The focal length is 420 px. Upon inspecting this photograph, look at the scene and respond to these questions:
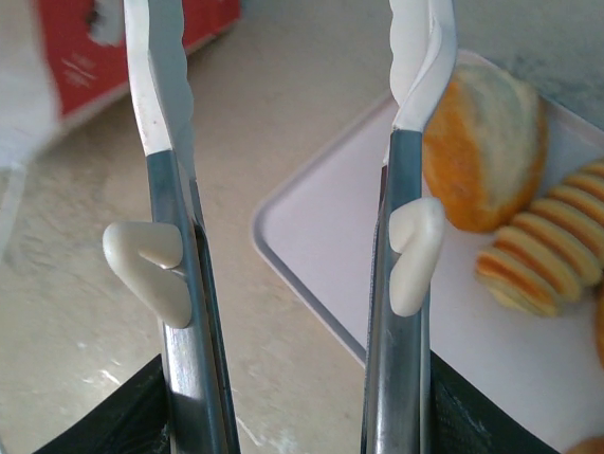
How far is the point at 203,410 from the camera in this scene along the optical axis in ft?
0.243

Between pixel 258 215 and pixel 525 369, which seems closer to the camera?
pixel 525 369

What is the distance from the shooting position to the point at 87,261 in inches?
14.48

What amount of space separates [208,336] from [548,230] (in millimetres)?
282

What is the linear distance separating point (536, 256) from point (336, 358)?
15.7cm

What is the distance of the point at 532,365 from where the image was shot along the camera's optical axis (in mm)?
293

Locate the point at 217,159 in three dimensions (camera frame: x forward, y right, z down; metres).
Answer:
(0.389, -0.080, -0.064)

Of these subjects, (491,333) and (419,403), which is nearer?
(419,403)

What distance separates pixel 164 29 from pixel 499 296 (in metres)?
0.273

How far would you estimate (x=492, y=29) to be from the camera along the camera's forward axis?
40.5 centimetres

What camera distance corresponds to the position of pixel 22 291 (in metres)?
0.366

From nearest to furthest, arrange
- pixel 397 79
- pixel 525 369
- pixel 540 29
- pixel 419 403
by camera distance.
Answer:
pixel 419 403 → pixel 397 79 → pixel 525 369 → pixel 540 29

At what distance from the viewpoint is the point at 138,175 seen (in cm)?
39.5

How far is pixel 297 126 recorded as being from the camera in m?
0.391

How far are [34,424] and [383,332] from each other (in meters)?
0.363

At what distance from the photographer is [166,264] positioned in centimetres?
7.9

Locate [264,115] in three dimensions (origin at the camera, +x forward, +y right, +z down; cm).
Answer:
(40.0, -3.6, -10.8)

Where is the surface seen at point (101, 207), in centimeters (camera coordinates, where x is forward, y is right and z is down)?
(38.7, -19.1, -1.8)

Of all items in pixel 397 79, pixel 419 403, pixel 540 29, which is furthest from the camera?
pixel 540 29

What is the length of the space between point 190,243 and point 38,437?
0.340 meters

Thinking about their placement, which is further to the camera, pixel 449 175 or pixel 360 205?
pixel 360 205

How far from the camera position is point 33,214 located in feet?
1.294

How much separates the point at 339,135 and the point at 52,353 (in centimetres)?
31.0
